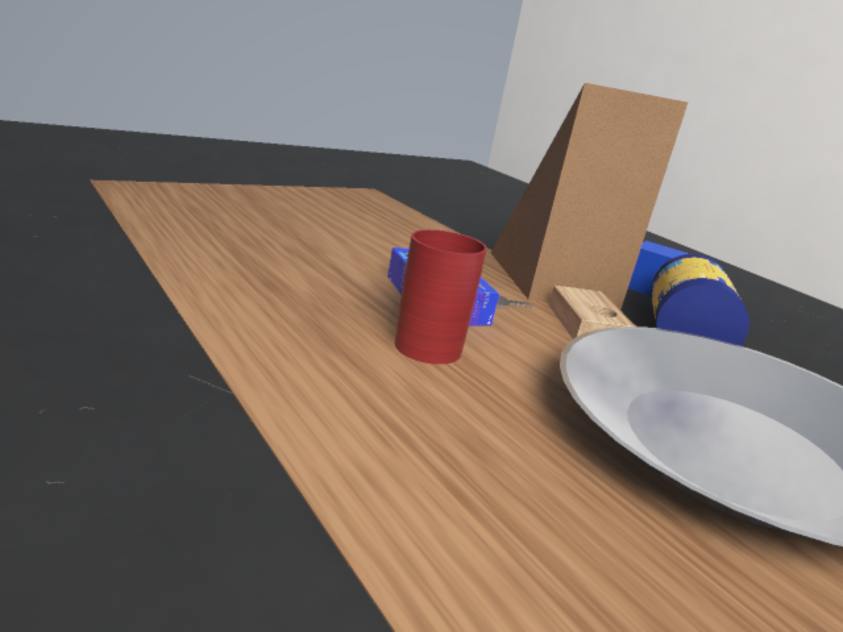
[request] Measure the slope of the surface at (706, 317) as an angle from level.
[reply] around 90°
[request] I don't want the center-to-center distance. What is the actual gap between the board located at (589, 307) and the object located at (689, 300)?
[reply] around 0.013 metres
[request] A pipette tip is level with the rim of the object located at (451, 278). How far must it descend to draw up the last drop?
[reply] around 0.059 metres
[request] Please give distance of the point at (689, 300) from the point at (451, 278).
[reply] around 0.166 metres
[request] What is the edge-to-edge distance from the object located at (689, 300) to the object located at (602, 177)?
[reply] around 0.016 metres
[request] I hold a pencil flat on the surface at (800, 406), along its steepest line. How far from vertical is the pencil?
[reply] around 59°
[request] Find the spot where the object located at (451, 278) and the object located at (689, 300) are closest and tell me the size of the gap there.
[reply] around 0.130 metres
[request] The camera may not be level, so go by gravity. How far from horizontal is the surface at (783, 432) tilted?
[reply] around 1°
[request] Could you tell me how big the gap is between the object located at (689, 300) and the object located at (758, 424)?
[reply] around 0.013 metres
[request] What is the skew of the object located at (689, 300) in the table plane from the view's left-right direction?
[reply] around 73°
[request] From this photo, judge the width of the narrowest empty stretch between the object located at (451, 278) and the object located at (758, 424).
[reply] around 0.052 metres
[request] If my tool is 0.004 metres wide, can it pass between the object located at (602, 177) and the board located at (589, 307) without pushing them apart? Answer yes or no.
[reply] yes
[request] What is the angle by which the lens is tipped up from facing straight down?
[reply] around 67°
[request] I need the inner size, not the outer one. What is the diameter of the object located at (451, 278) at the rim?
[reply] around 0.038 metres
